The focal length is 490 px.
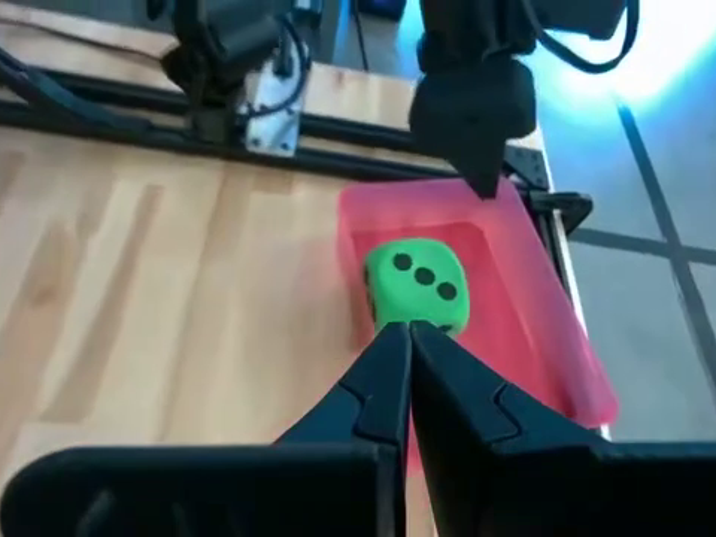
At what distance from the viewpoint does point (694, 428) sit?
143.1 cm

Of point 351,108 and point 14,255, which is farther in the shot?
point 351,108

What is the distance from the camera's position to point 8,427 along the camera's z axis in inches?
14.21

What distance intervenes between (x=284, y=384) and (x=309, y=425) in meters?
0.367

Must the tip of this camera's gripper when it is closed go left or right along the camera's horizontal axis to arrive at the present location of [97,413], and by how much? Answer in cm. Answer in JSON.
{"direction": "left", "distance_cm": 21.3}

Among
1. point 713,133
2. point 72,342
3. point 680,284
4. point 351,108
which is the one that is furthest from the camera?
point 713,133

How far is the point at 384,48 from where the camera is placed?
2024mm

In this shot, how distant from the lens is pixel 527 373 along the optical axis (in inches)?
18.14

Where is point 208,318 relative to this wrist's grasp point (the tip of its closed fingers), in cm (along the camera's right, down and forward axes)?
(-14.5, 2.6, 32.3)

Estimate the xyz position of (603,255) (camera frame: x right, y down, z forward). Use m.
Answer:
(0.871, -0.045, 1.694)

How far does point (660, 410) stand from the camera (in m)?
1.432

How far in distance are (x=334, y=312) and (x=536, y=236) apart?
0.681 feet

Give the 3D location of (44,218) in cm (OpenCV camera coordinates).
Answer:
(-28.8, -4.6, 45.0)

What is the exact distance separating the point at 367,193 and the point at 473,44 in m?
0.212

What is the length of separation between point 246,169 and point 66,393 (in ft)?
0.891

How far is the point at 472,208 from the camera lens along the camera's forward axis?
534 mm

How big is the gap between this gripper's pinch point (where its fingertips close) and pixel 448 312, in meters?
0.283

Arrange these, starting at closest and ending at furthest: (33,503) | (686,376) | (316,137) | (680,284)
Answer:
1. (33,503)
2. (316,137)
3. (686,376)
4. (680,284)

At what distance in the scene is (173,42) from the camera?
59.2cm

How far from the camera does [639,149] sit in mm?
2040

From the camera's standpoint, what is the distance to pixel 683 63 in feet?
8.152

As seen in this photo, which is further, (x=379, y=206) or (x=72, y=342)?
(x=379, y=206)

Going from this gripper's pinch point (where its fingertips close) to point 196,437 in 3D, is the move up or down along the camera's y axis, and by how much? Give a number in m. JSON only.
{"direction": "down", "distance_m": 0.114}

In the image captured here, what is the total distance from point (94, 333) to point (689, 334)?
1.805 m

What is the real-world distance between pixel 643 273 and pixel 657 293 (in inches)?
3.14

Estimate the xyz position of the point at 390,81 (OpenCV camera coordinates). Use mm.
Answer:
(43, -249, 643)

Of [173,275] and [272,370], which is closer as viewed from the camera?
[272,370]
